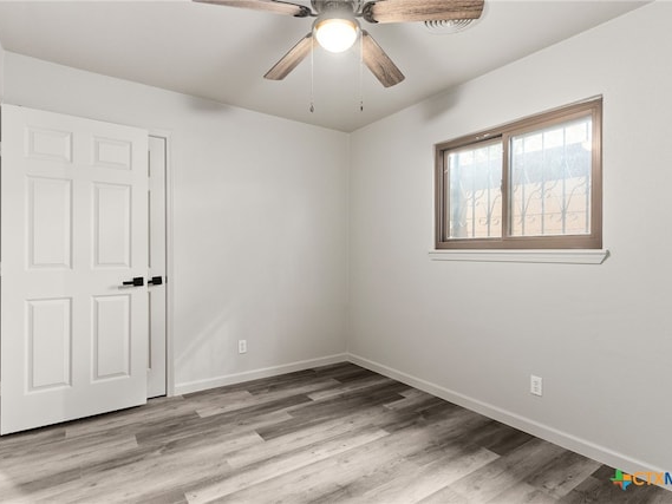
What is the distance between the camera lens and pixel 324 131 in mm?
4152

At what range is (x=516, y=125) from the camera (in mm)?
2739

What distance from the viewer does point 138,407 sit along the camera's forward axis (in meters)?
3.01

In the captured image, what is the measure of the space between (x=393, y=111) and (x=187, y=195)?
1994 mm

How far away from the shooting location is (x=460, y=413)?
2936 mm

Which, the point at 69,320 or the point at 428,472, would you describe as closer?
the point at 428,472

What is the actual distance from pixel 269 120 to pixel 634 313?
126 inches

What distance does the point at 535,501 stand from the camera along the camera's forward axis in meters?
1.92

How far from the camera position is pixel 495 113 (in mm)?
2826

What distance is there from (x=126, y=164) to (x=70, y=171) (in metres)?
0.37

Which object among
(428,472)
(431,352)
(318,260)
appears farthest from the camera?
(318,260)

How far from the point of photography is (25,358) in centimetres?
258

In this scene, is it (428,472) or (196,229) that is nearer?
(428,472)

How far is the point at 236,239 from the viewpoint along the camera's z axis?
360 centimetres

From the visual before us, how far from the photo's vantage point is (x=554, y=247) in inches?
99.5

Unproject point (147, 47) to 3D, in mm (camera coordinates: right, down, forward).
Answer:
(-1213, -1310, 2537)

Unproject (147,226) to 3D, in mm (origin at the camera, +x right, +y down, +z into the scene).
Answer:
(-1463, -201, 3061)

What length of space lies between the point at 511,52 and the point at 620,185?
1091 mm

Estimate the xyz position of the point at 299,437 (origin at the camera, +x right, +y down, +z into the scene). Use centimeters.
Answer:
(-24, 120, 257)

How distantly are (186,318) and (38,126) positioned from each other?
171cm

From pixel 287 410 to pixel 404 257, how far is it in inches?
64.2

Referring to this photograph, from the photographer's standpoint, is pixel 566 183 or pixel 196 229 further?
pixel 196 229

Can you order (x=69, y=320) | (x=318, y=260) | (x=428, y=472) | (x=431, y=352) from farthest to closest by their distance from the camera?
(x=318, y=260) → (x=431, y=352) → (x=69, y=320) → (x=428, y=472)
